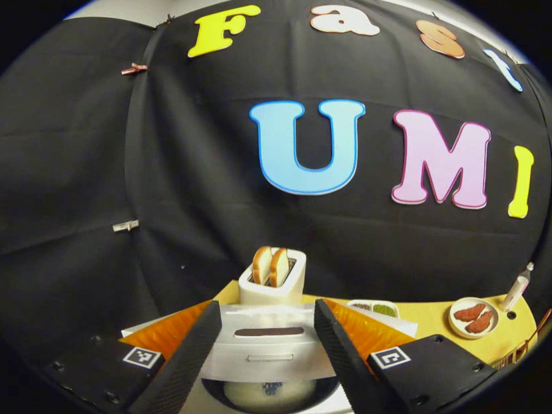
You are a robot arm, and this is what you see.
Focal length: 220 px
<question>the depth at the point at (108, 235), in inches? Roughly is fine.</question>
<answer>23 inches</answer>
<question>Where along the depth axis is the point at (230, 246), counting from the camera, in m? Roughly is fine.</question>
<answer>0.68 meters</answer>
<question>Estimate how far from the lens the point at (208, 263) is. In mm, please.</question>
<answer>714 millimeters</answer>
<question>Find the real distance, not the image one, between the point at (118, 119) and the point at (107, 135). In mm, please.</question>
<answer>89 millimeters</answer>
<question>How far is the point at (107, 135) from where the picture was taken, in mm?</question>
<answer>552 millimeters</answer>
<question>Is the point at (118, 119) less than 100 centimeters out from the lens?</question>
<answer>yes</answer>
